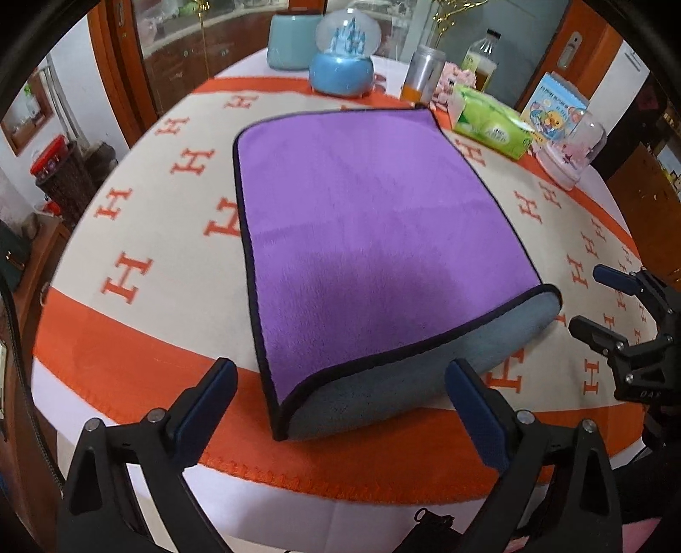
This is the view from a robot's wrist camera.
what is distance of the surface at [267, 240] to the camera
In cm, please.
20.4 cm
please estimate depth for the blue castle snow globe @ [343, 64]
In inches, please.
10.7 in
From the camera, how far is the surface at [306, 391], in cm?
14.3 cm
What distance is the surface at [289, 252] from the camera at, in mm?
202 mm
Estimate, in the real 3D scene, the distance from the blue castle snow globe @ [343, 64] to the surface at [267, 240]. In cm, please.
29.6 cm
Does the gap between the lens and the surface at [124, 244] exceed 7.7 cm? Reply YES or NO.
YES
